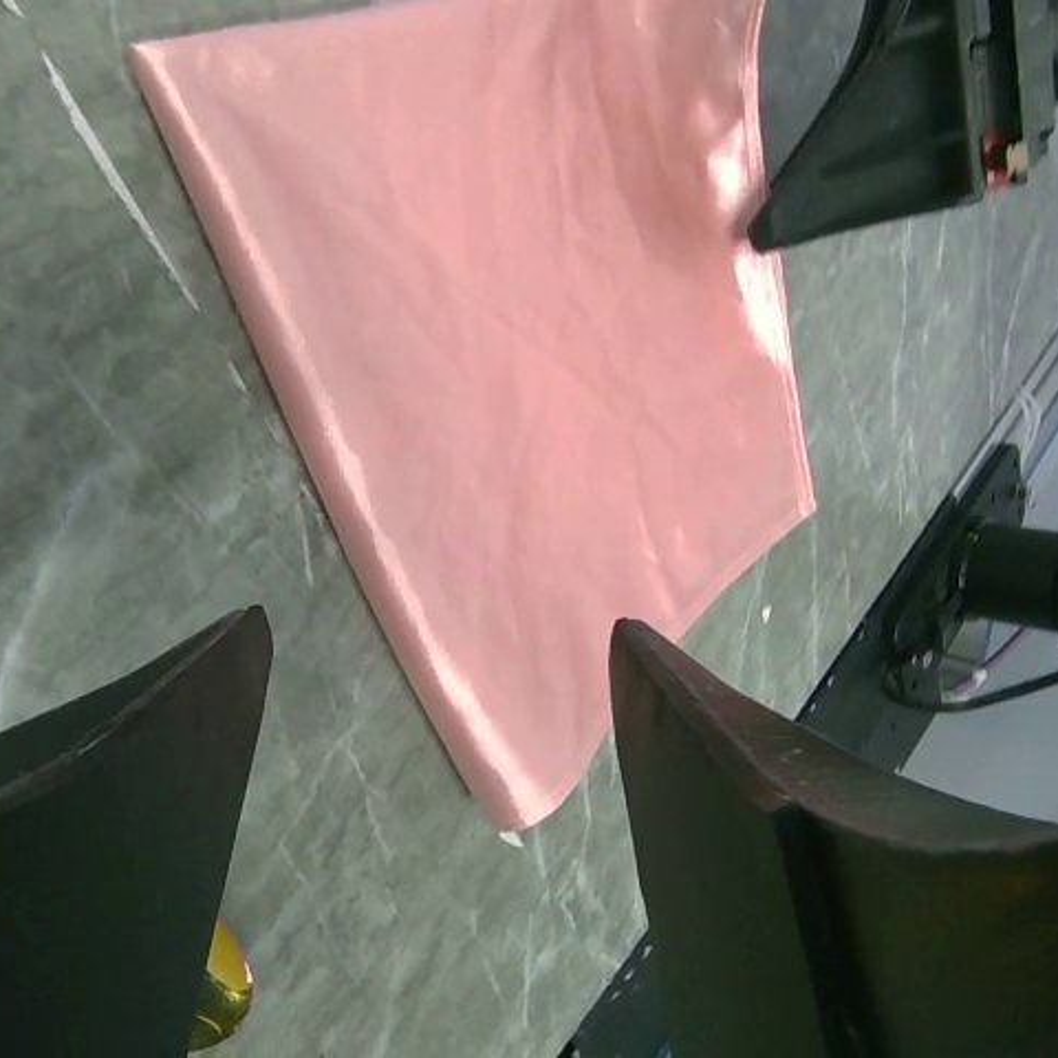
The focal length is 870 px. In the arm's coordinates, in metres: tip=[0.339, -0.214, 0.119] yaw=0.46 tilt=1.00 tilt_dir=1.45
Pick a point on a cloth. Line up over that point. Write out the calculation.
Cloth: at (477, 208)
Going straight down, the gripper lands at: (194, 566)
Gap right in the picture: about 0.093 m
Gap up in the picture: about 0.108 m
Picture right, in the arm's axes = (cos(yaw), sin(yaw)) = (cos(0.46), sin(0.46)) = (0.896, 0.444)
Picture up, in the arm's axes = (-sin(yaw), cos(yaw)) = (-0.444, 0.896)
Move = gap right * picture right + gap up * picture up = 0.093 * (0.896, 0.444) + 0.108 * (-0.444, 0.896) = (0.035, 0.138) m
Goal = tip + move = (0.339, -0.214) + (0.035, 0.138) = (0.374, -0.076) m
Distance to move = sqrt(0.035^2 + 0.138^2) = 0.142 m
Already lined up (within 0.02 m)? 0.142 >= 0.02, so no
